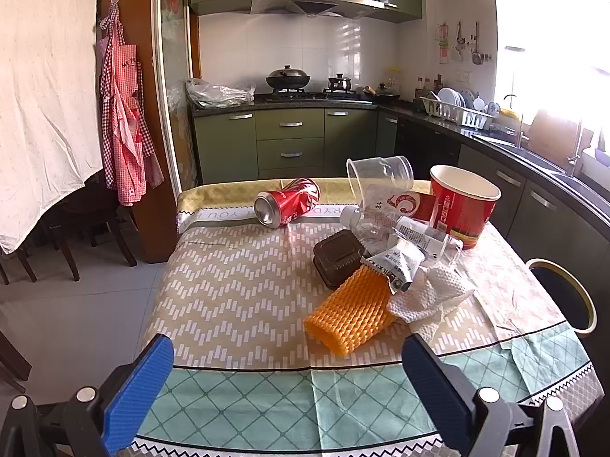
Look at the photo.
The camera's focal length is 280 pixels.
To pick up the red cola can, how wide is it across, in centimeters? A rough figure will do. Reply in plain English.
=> I'd put it at 5 centimetres.
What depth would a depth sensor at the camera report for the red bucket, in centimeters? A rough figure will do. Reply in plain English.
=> Roughly 33 centimetres from the viewpoint.
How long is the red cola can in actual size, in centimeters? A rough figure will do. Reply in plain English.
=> Looks like 11 centimetres.
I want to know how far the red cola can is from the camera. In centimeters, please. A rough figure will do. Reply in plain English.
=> Somewhere near 41 centimetres.
